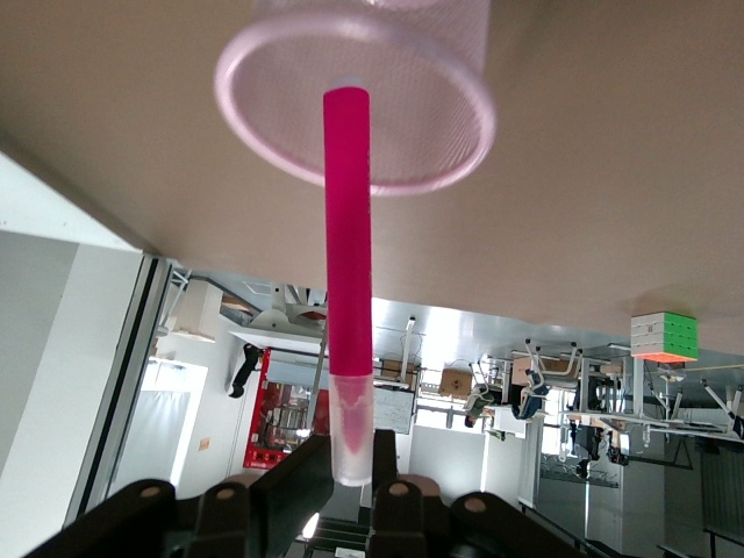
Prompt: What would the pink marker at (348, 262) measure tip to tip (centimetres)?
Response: The overall length of the pink marker at (348, 262) works out to 12.2 cm.

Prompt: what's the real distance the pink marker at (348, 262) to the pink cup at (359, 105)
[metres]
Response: A string stretched from the pink marker at (348, 262) to the pink cup at (359, 105) would measure 0.048 m.

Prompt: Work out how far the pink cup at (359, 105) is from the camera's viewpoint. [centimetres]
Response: In camera coordinates, the pink cup at (359, 105) has a depth of 13.6 cm.

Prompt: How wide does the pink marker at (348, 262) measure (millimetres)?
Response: A gripper closing on the pink marker at (348, 262) needs an opening of about 13 mm.

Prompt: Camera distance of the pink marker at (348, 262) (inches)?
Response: The pink marker at (348, 262) appears at a camera distance of 5.3 in.

